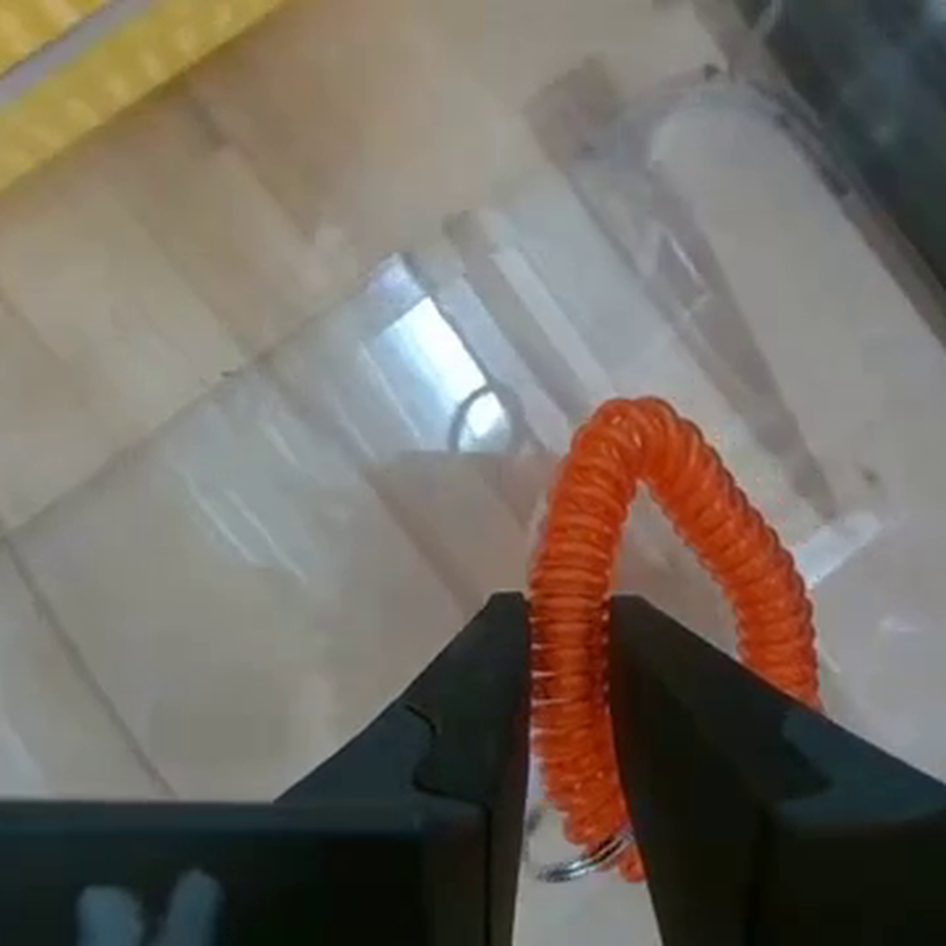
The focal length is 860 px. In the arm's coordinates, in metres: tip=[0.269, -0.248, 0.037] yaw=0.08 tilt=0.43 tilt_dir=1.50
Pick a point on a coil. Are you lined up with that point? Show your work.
Coil: pixel (568, 592)
Where the gripper would land: (572, 621)
Error right in the image ≈ -0.001 m
Error up in the image ≈ 0.003 m
Image right, in the arm's axes = (cos(yaw), sin(yaw)) = (cos(0.08), sin(0.08)) = (0.997, 0.080)
Image up, in the arm's axes = (-sin(yaw), cos(yaw)) = (-0.080, 0.997)
Move = error right × image right + error up × image up = -0.001 × (0.997, 0.080) + 0.003 × (-0.080, 0.997) = (-0.001, 0.003) m
Target = tip + move = (0.269, -0.248) + (-0.001, 0.003) = (0.268, -0.245) m
Distance to move = √((-0.001)² + 0.003²) = 0.003 m
Lined up (within 0.02 m)? 0.003 < 0.02, so yes
